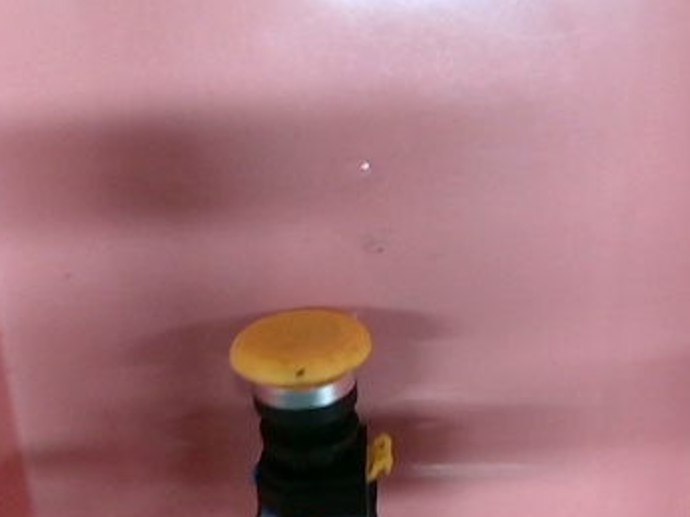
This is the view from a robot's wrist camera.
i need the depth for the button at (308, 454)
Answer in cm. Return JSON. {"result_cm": 21.5}
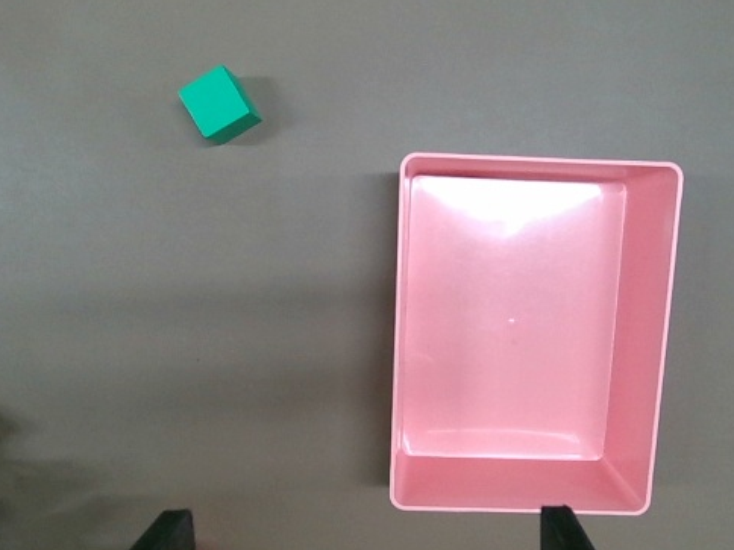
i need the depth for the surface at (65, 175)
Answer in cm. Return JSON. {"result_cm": 61.7}
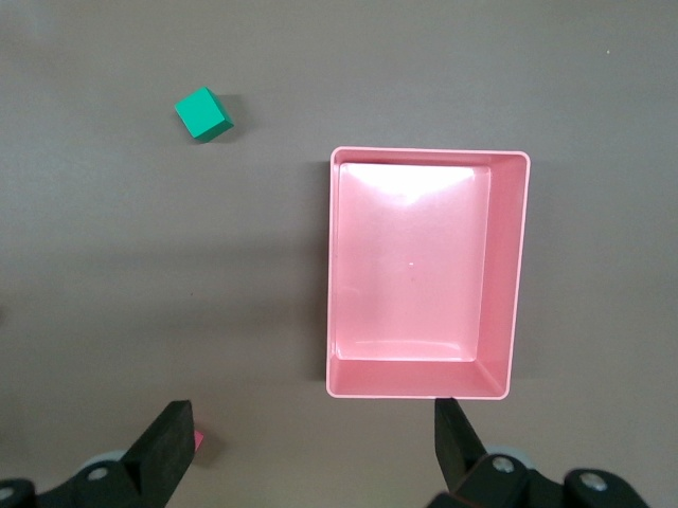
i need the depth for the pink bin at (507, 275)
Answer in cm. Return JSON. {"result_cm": 54.0}
